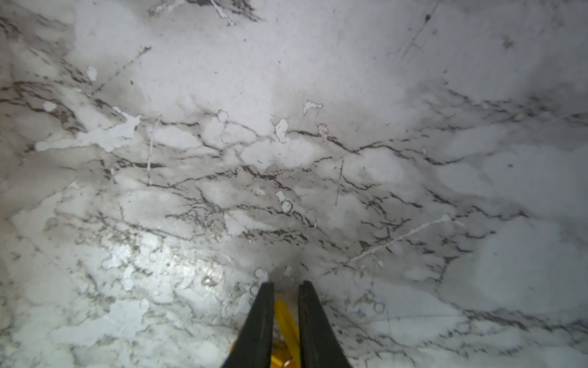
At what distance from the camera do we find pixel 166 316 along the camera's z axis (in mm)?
97

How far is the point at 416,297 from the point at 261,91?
116mm

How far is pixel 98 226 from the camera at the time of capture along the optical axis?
0.308 feet

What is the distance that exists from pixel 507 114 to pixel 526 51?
0.026 m

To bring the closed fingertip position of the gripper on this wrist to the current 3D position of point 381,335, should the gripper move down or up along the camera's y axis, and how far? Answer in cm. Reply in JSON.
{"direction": "down", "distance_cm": 2.0}

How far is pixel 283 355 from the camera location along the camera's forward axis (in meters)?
0.097

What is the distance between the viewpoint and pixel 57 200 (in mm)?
93

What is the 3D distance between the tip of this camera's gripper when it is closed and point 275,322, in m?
0.014

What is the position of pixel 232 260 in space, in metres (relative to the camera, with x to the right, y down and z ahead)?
(-0.025, 0.035, 0.096)

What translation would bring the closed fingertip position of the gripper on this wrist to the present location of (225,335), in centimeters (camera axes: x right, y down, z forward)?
(-3.0, 1.9, 0.3)

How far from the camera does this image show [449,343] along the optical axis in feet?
0.329

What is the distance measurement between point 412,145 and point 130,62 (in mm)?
129

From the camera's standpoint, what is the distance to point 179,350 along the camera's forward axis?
0.324ft

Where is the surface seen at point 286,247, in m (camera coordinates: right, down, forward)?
(0.000, 0.030, 0.096)

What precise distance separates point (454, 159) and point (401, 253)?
4.7 cm

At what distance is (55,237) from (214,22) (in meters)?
0.115

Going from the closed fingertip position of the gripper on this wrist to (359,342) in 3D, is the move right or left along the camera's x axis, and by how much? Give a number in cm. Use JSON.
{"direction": "right", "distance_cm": 3.5}

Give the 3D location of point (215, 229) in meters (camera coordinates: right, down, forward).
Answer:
(-0.033, 0.022, 0.095)

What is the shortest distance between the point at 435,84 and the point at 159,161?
0.128 metres

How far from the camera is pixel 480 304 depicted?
9.9 cm

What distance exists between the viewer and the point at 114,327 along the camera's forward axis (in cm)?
9.8

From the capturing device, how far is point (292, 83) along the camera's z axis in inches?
3.58
